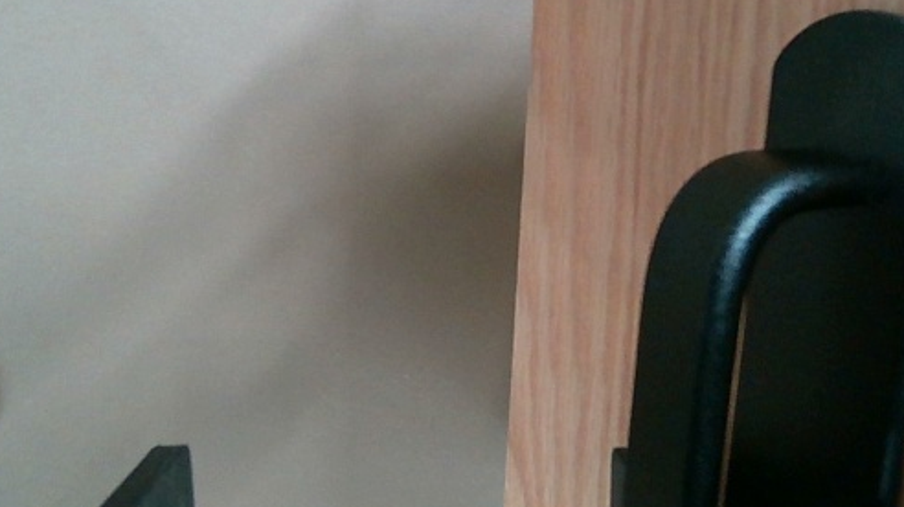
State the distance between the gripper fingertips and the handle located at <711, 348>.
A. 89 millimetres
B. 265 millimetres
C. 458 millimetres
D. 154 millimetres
A
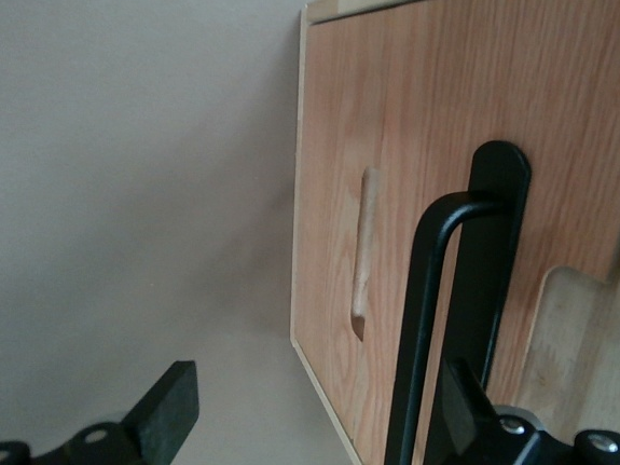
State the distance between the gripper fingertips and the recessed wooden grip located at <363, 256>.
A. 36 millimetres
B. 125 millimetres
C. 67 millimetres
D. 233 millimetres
B
